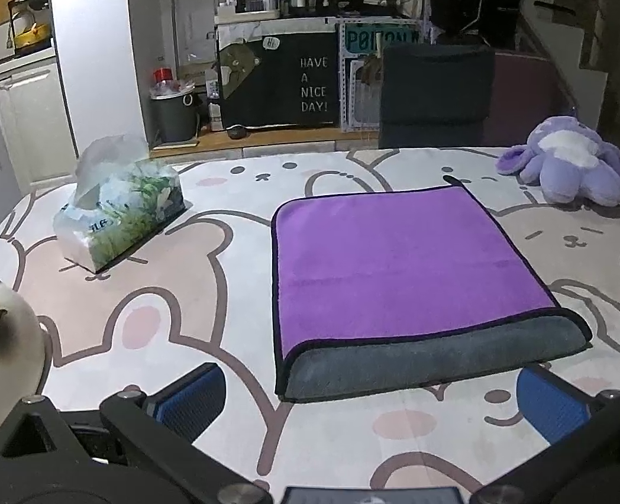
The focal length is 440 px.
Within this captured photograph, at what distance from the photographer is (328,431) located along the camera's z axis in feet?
1.075

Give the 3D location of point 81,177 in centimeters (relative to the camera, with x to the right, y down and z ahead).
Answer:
(-28.4, -9.2, 49.1)

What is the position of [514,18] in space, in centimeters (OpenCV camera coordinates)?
(98.8, -119.9, 183.6)

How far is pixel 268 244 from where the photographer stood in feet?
1.792

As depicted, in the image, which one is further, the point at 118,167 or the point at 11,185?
the point at 11,185

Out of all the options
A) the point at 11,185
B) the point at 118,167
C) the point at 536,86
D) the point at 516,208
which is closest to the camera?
the point at 118,167

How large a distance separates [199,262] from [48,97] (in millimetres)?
2124

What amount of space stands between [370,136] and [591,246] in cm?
182.0

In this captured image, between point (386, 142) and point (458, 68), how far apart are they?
338 millimetres

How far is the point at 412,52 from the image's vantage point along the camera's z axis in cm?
121.3

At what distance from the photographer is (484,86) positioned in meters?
1.301

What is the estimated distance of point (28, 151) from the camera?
7.047ft

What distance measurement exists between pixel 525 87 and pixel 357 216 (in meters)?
1.788

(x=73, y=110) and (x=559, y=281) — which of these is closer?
(x=559, y=281)

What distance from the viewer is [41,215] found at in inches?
25.97

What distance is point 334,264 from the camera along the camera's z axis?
49.5 cm

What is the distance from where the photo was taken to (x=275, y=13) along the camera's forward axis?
1.960m

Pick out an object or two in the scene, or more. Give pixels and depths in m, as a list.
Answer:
- purple plush toy (571,167): 0.569 m
- purple towel (402,271): 0.479 m
- dark chair (438,96): 1.303 m
- table (165,306): 0.461 m
- tissue box (121,212): 0.520 m
